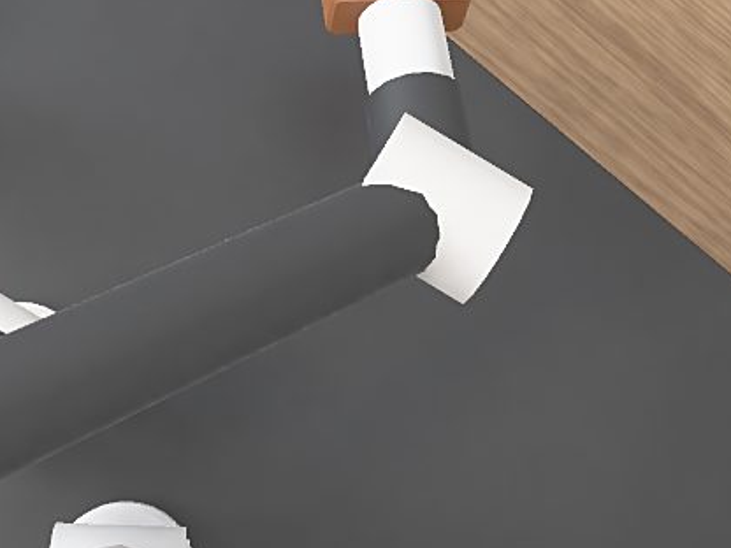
Question: Who's farther from the camera here, the spot at pixel (698, 150) or the spot at pixel (482, 230)?
Answer: the spot at pixel (698, 150)

Question: Okay, the spot at pixel (206, 455) versus the spot at pixel (424, 181): which one's closer to the camera?
Answer: the spot at pixel (424, 181)

Question: Where along the depth axis is the spot at pixel (310, 6), counting from the camera?
Answer: 100.9 cm

Question: Please report the distance between the lens and the spot at pixel (224, 16).
Answer: 100.0 cm

Question: Please report the distance between the lens and the spot at pixel (350, 241).
Answer: 69.5 cm

Question: What's the length of the vector from the spot at pixel (482, 230) to the spot at pixel (698, 150)?
Answer: 124.3 cm

